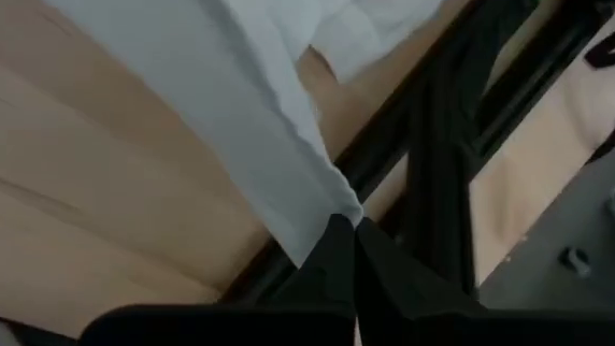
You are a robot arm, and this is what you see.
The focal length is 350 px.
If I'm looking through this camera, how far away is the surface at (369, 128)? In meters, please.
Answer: 0.195 meters
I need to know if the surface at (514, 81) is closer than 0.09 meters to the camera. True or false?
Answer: false
